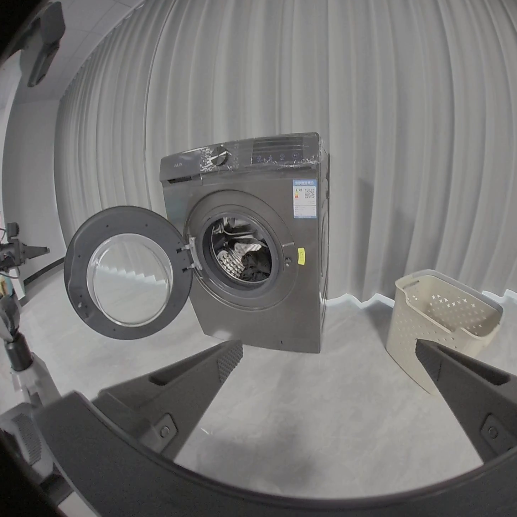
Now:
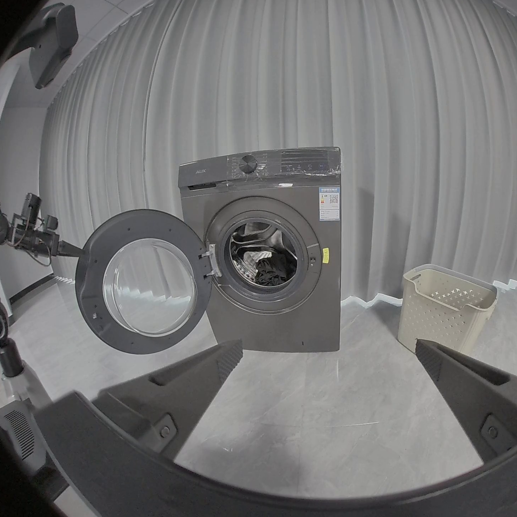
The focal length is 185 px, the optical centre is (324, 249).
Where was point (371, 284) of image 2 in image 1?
[368, 284]
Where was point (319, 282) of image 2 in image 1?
[296, 282]
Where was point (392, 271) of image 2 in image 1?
[393, 271]
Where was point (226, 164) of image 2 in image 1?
[200, 157]
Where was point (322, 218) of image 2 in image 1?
[296, 215]
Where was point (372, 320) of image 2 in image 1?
[363, 323]
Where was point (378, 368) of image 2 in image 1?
[357, 378]
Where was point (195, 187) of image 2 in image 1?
[173, 181]
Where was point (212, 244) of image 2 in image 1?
[192, 238]
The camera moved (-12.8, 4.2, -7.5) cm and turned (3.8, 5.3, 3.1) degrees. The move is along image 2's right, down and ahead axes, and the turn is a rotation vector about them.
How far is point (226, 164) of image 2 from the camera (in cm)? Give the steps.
In image 1: (200, 157)
Lens distortion: too large to triangulate
Depth ≈ 54.4 cm
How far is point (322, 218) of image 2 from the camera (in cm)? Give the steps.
In image 1: (296, 215)
Lens distortion: small
Corrected for the turn = (296, 215) rotated by (-3.8, -5.3, -3.1) degrees = (277, 229)
Parallax in x = 277 − 322 = -45 px
Pixels from centre = 277 − 324 = -47 px
Depth = (focal length × move right − pixels from centre × move ahead) / parallax = (185 × (-12.8) − (-47) × (-7.5)) / (-45) = (-2368 − 352.5) / (-45) = -2720.5 / (-45) = 60.5 cm
